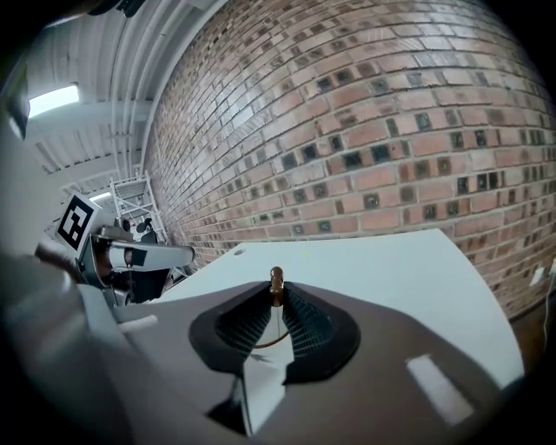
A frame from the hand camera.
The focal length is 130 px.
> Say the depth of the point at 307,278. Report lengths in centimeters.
30.1 cm
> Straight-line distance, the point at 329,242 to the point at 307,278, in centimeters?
16.6 cm
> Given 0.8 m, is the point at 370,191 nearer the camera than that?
yes
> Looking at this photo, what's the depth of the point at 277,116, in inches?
14.6 in
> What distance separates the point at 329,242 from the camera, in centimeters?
41.7 cm
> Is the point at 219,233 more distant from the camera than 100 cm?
no
